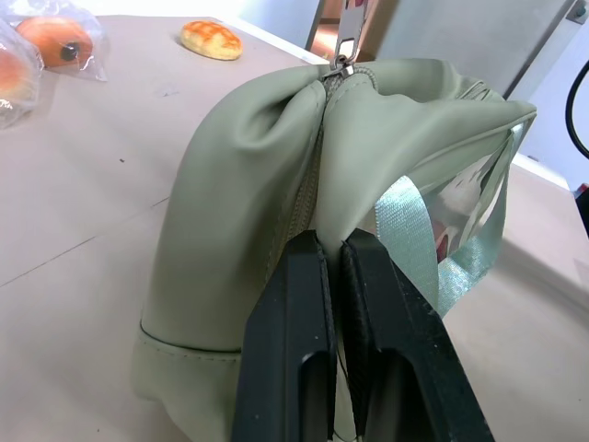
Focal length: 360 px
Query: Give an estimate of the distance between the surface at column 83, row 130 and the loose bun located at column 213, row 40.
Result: 0.318 m
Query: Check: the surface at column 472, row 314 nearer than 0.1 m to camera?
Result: no
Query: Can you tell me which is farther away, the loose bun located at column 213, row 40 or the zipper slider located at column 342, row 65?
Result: the loose bun
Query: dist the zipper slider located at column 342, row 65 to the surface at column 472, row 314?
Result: 0.250 m
